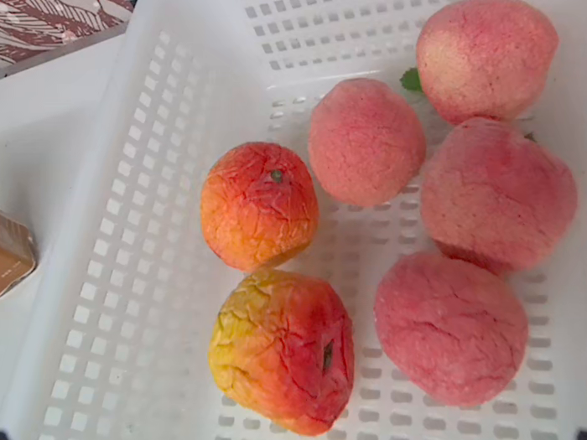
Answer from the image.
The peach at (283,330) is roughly 2.7 inches across.
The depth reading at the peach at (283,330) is 9.8 inches.
